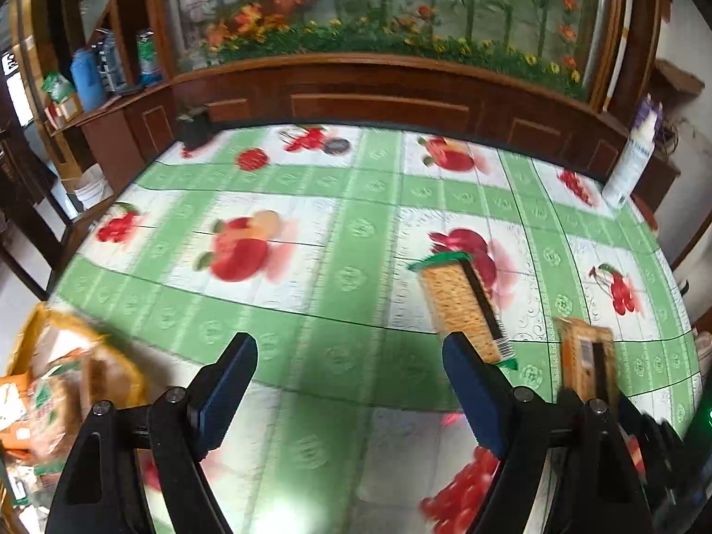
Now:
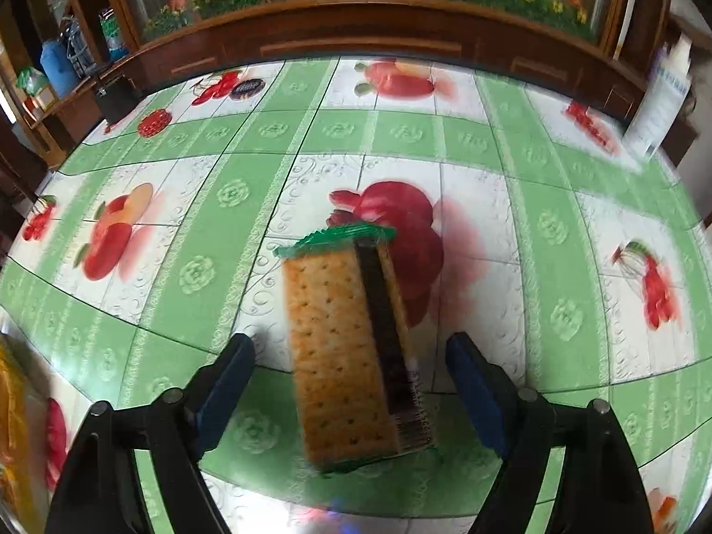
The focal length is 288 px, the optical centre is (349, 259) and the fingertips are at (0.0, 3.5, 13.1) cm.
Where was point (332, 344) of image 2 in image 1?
[460, 309]
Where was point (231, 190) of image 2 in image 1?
[360, 226]
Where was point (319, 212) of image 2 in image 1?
[425, 244]
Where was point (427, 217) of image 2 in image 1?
[485, 250]
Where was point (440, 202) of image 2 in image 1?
[490, 241]
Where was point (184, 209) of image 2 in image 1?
[324, 235]
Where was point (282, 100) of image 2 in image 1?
[372, 162]
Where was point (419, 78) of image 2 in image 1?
[463, 154]
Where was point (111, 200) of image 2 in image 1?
[230, 219]
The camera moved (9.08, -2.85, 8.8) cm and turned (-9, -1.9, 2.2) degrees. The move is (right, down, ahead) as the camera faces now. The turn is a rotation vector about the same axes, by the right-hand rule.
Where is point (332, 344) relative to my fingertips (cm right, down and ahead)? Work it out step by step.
In image 1: (460, 309)
Lens distortion: too large to triangulate
Depth by eye ≈ 10.1 cm
Right of the camera = (x − centre x) × depth / focal length = (332 − 349) × 10.1 / 288 = -0.6 cm
Down from the camera = (y − centre y) × depth / focal length = (344 − 259) × 10.1 / 288 = 3.0 cm
Offset = (right, down, depth) − fingertips = (-0.6, 3.0, 10.1) − (0.0, 3.5, 13.1) = (-0.6, -0.5, -3.0) cm
Would closing now pinch that exact spot? maybe
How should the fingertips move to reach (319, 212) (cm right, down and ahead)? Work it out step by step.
In image 1: (425, 244)
Lens distortion: small
With the camera's turn undone = (425, 244) rotated by (9, 1.9, -2.2) degrees = (436, 194)
Parallax in x = 436 − 319 = 117 px
Pixels from centre = 436 − 349 = 87 px
Depth = (focal length × move right − pixels from centre × move ahead) / parallax = (288 × 9.08 − 87 × 8.8) / 117 = (2615.04 − 765.6) / 117 = 1849.44 / 117 = 15.8 cm
Right of the camera = (x − centre x) × depth / focal length = (319 − 349) × 15.8 / 288 = -1.6 cm
Down from the camera = (y − centre y) × depth / focal length = (212 − 259) × 15.8 / 288 = -2.6 cm
Offset = (right, down, depth) − fingertips = (-1.6, -2.6, 15.8) − (0.0, 3.5, 13.1) = (-1.6, -6.1, 2.7) cm
Would closing now pinch that exact spot? no
